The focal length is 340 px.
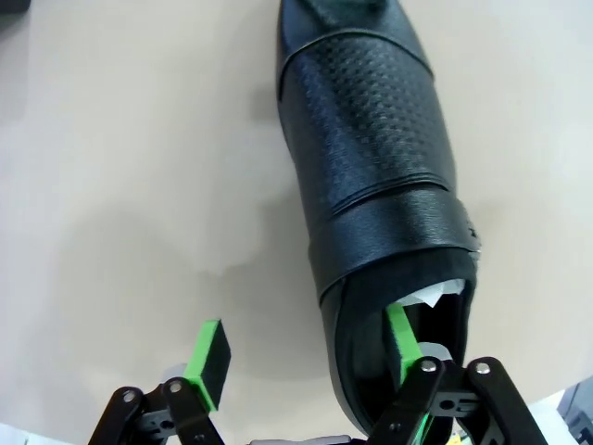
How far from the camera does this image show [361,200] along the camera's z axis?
11.6cm

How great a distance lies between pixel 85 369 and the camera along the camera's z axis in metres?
0.22

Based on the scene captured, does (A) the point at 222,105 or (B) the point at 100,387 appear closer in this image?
(A) the point at 222,105

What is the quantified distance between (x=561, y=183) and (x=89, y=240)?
0.34 m

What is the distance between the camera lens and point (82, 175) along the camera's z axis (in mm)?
179

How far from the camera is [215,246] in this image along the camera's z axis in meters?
0.20

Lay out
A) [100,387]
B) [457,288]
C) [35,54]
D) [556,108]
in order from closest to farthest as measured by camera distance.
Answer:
[457,288], [35,54], [556,108], [100,387]

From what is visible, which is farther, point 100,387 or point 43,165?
point 100,387

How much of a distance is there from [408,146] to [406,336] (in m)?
0.07

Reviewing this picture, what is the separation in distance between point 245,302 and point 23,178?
0.588ft

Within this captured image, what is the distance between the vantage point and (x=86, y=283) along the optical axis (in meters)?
0.20

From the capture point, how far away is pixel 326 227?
0.402ft

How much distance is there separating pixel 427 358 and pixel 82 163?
210mm

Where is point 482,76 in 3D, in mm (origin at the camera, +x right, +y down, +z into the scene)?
(118, -98, 181)

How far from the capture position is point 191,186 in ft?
0.61

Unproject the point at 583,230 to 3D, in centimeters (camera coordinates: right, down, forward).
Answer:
(24.6, 0.2, 21.8)

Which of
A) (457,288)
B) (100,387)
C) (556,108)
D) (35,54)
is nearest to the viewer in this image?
(457,288)

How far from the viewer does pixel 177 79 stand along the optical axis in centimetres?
17.0

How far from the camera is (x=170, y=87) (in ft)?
0.56

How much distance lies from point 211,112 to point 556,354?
1.230 ft

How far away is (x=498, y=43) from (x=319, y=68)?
0.477 ft

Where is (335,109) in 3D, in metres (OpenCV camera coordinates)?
(0.014, -0.046, 0.126)

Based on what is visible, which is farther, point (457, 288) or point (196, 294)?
point (196, 294)
